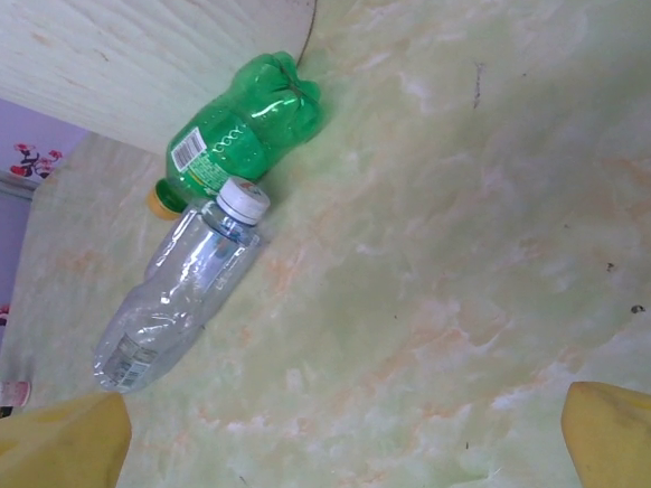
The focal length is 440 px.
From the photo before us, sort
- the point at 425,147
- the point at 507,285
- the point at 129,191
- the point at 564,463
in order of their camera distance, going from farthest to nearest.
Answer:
1. the point at 129,191
2. the point at 425,147
3. the point at 507,285
4. the point at 564,463

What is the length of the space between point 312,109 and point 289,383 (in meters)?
0.172

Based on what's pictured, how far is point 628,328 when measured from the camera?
158 millimetres

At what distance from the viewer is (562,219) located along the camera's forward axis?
183mm

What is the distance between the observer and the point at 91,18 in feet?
0.810

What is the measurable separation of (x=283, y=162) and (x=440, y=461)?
218 mm

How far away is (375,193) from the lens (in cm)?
25.6

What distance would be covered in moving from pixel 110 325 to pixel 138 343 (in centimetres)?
3.8

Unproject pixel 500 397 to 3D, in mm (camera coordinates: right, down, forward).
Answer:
(74, 65, 181)

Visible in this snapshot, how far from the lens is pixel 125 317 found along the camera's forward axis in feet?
1.003

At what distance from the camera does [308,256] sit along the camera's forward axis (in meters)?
0.278

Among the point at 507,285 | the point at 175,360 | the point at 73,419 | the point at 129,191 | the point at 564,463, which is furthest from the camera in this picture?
the point at 129,191

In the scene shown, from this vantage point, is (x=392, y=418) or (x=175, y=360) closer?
(x=392, y=418)

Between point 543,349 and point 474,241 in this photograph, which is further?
point 474,241

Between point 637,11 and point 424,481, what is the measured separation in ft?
0.746

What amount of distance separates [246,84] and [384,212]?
0.118 metres

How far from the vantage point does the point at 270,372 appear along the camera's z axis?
0.274m

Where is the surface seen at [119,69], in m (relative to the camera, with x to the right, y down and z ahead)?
(-0.131, -0.111, 0.277)

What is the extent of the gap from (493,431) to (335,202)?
15.6cm

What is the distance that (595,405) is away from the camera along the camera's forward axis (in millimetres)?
80

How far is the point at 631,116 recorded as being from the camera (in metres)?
0.175

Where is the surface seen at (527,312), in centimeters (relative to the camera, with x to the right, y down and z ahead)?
(8.6, 2.9, 18.3)

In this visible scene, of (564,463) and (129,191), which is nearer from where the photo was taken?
(564,463)
